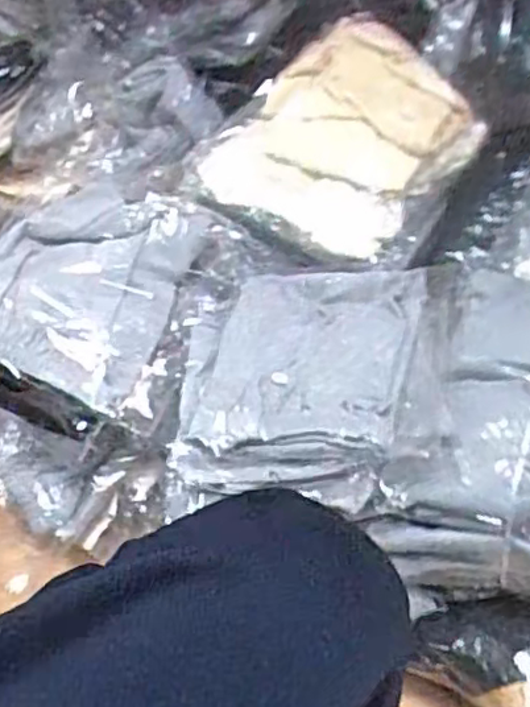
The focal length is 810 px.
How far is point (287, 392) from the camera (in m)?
0.677
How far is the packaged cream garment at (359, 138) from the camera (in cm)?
84.7
